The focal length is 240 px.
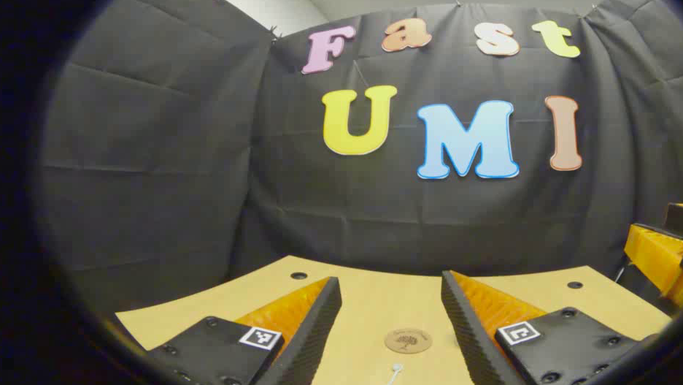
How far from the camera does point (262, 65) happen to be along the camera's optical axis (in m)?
1.344

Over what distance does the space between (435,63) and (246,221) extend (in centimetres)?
141.1

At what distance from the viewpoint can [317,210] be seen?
1167 mm

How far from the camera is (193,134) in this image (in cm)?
99.4

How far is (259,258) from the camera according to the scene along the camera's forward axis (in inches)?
50.98

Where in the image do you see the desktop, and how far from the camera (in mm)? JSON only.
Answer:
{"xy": [373, 300], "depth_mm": 636}

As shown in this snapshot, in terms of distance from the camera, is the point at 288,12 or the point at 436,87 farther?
the point at 288,12

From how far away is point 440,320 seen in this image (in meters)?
0.495

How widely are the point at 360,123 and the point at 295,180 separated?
18.70 inches

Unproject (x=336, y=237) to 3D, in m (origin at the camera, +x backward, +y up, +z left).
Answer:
(-1.127, -0.251, 0.029)

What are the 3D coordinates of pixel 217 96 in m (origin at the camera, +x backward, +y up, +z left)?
(-1.089, 0.577, 0.738)

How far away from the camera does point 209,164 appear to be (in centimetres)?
109.1

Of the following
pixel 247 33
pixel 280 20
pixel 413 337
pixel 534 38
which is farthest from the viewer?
pixel 280 20

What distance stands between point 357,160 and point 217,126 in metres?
0.808

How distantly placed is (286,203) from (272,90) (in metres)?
0.805

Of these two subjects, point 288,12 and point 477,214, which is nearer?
point 477,214

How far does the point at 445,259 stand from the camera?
0.910 metres

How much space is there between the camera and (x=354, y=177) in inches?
42.97
